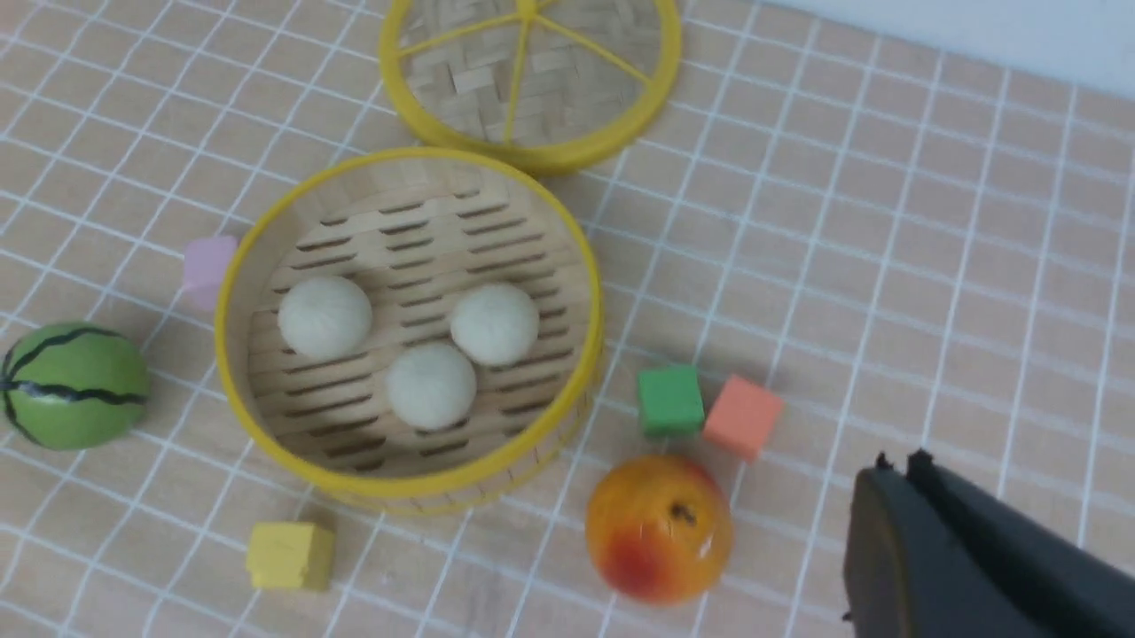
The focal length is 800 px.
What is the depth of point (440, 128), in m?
0.565
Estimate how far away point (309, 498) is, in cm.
49.4
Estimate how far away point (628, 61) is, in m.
0.583
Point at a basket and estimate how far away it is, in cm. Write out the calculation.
Position in the image: (408, 485)
Opposite edges: (215, 320), (602, 340)
Size in pixels = √((602 − 215)² + (340 − 320)²) = 388 px
Actual size ≈ 22.5 cm
Distance from the camera = focal length × actual size / size in pixels = 800 × 22.5 / 388 = 46.4 cm
